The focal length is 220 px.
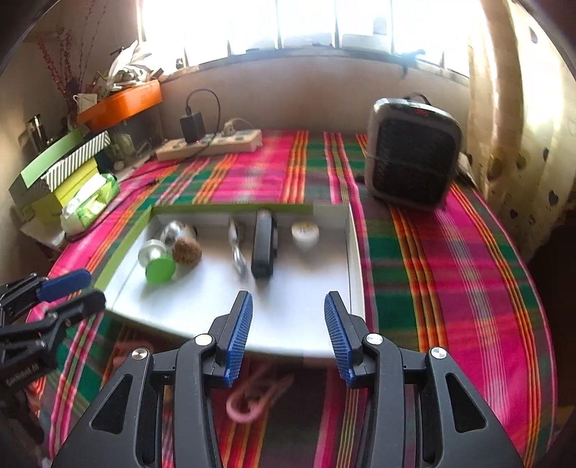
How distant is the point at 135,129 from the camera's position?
0.457 meters

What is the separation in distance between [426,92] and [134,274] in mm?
674

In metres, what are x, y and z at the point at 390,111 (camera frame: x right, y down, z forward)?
(0.114, -0.140, 0.192)

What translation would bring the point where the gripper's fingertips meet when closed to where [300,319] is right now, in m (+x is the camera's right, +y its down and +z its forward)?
(0.011, 0.025, 0.039)

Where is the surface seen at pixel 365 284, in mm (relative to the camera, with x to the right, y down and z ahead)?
(71, 39, 187)

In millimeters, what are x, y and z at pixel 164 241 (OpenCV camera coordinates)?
(-132, 0, 217)

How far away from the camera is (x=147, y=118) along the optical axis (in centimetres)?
48.1

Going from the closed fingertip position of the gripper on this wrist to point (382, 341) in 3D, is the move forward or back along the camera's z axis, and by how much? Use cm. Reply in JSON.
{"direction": "back", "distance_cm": 5.5}

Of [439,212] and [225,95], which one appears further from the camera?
[225,95]

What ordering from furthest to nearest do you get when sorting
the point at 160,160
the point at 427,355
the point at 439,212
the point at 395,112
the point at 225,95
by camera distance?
1. the point at 225,95
2. the point at 160,160
3. the point at 439,212
4. the point at 395,112
5. the point at 427,355

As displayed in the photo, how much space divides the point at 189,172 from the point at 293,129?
0.294 meters

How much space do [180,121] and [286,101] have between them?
260mm

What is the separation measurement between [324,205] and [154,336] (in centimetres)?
20.3

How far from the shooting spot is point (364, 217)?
9.88 inches

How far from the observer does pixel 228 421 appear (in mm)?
113

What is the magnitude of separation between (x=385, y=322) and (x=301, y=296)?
0.244ft

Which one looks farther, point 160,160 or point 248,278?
point 160,160

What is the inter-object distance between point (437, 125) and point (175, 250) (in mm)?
303

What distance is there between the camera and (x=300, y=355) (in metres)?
0.116

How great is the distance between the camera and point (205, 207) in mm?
238

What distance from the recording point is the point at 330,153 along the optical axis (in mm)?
391

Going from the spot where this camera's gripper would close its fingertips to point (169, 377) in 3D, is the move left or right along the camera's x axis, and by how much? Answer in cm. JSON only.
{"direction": "left", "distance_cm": 4.4}

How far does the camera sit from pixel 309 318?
168mm

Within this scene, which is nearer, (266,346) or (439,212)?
(266,346)

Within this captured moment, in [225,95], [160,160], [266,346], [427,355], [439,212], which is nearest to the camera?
[427,355]

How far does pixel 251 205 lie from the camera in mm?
227

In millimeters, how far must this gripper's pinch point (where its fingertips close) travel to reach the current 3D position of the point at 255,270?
65
